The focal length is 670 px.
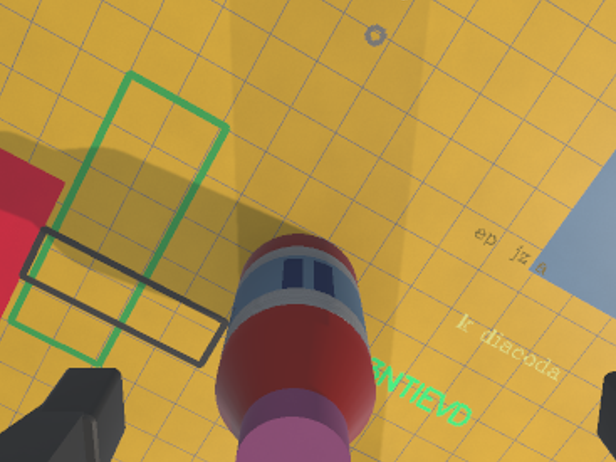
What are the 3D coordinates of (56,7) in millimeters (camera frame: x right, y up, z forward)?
(-93, 83, 243)

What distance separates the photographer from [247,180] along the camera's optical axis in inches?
10.44

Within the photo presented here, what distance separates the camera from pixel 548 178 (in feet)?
0.87

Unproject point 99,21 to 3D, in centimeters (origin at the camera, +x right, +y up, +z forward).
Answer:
(-7.8, 7.8, 24.5)

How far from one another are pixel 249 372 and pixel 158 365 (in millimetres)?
112

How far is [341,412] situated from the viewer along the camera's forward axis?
0.19 meters

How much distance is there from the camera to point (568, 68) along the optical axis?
0.825ft

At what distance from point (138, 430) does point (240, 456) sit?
5.72 inches

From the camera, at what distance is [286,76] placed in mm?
252

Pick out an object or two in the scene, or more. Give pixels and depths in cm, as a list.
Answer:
- bottle (296,373): 18.7 cm

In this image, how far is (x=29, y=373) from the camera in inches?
11.56

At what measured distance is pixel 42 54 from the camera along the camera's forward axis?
0.25 metres

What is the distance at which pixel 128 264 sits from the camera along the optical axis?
277 millimetres
